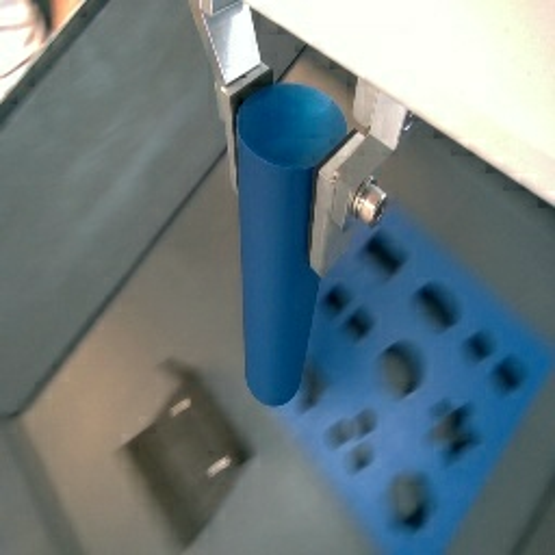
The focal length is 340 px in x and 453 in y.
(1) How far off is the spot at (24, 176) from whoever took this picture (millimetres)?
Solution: approximately 434 mm
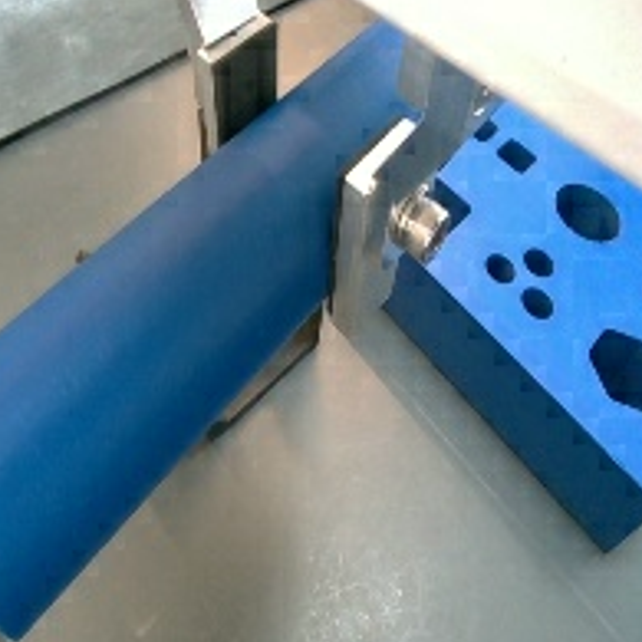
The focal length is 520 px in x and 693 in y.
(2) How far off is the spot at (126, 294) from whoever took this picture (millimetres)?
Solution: approximately 98 mm
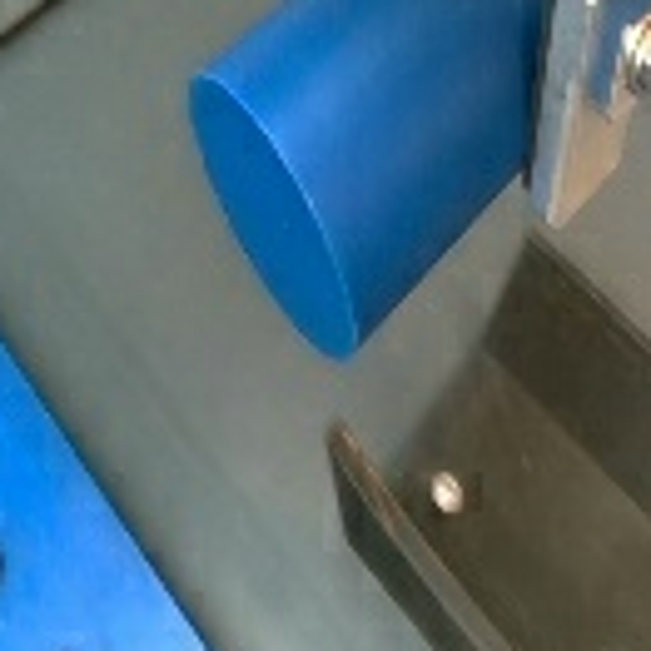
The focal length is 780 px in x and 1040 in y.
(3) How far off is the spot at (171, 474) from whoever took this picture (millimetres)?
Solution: approximately 308 mm
